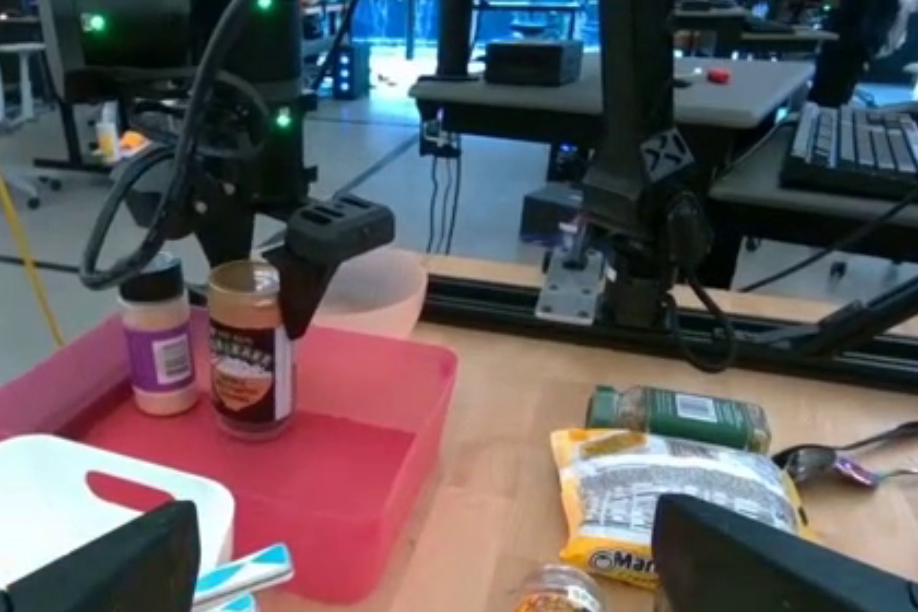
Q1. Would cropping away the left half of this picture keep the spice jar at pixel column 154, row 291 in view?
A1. no

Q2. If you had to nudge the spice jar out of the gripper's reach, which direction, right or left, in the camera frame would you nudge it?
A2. left

